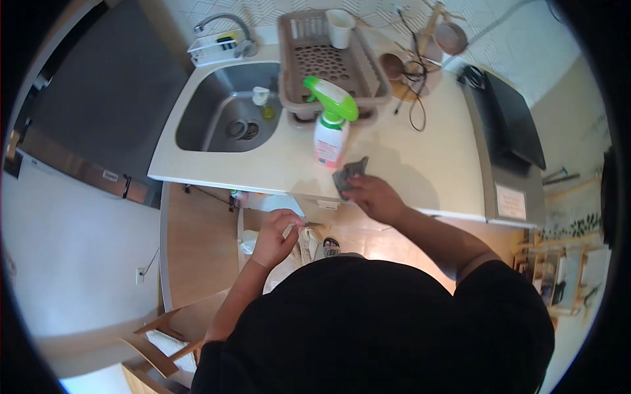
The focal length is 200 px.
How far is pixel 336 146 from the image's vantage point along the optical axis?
1.219 ft

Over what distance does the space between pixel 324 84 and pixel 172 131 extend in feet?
1.89

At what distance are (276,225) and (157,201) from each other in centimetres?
56.7

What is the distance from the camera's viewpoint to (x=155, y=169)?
527 millimetres

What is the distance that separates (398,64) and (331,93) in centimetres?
41.6

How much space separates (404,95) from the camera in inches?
20.08

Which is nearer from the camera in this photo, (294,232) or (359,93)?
(294,232)

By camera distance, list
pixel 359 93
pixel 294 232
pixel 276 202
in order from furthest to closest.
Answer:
pixel 276 202 > pixel 359 93 > pixel 294 232

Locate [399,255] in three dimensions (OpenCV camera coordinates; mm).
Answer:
(624, 403, 1271)

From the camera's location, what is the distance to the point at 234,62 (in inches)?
23.71

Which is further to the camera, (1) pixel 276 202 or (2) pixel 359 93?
(1) pixel 276 202

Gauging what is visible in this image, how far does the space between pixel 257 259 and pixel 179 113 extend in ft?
1.94

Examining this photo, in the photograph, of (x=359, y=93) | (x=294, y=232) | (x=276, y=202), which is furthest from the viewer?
(x=276, y=202)

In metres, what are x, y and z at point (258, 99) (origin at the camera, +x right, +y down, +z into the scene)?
(-0.189, -0.360, 0.663)

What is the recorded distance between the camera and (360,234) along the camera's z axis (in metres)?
1.29

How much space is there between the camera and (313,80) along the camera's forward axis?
10.98 inches

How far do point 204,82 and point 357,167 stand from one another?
2.147 ft

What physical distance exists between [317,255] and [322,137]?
101.7cm

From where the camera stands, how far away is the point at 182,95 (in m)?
0.58

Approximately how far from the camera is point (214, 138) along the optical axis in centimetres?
75.4

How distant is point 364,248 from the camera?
126.6 centimetres

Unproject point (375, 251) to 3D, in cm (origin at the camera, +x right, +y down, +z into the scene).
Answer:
(44.0, 35.9, 127.0)
